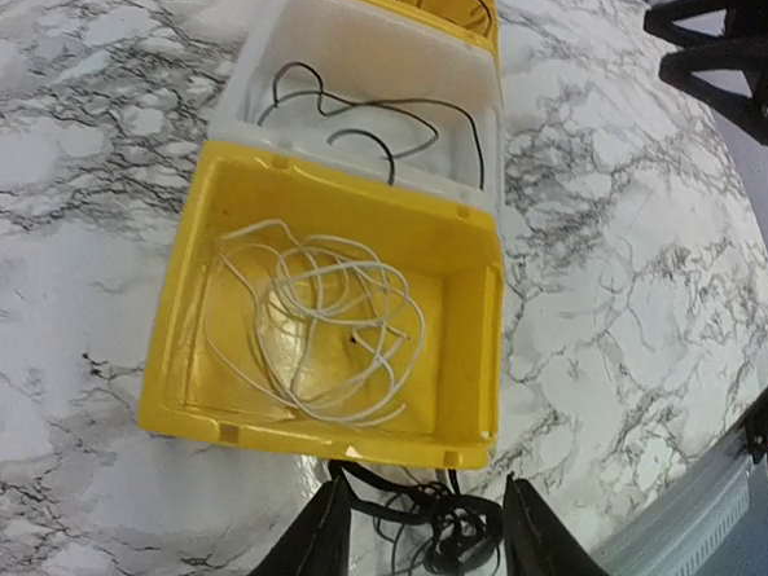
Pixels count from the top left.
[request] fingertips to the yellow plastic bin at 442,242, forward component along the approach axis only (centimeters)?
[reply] Close to 15.2 centimeters.
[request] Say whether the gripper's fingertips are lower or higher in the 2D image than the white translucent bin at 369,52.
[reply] In the 2D image, the gripper's fingertips appear lower than the white translucent bin at 369,52.
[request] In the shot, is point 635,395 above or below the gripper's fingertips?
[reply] Point 635,395 appears above the gripper's fingertips in the shot.
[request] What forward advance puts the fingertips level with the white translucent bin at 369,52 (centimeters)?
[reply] Something like 22.4 centimeters.
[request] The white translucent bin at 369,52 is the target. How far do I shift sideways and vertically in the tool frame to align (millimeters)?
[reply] It's 35 millimeters left and 110 millimeters up in the gripper's frame.
